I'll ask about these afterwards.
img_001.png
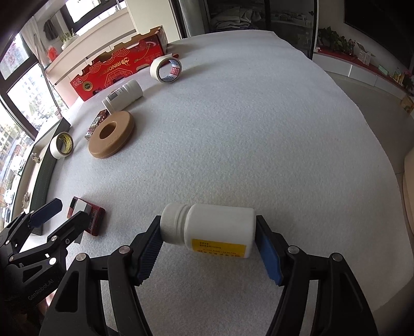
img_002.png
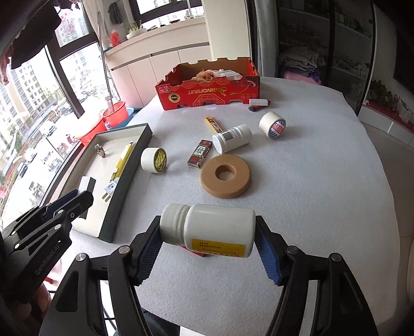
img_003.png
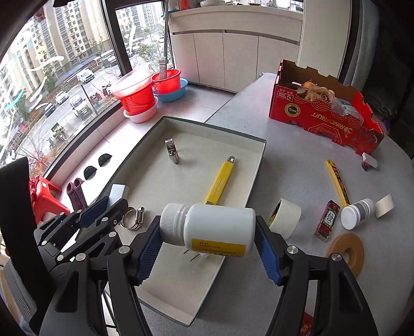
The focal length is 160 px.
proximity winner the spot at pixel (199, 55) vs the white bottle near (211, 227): The white bottle near (211, 227).
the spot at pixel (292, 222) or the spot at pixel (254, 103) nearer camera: The spot at pixel (292, 222).
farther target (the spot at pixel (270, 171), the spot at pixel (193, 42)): The spot at pixel (193, 42).
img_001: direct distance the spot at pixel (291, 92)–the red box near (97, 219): 30.6 cm.
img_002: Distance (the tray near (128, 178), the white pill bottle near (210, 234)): 26.1 cm.
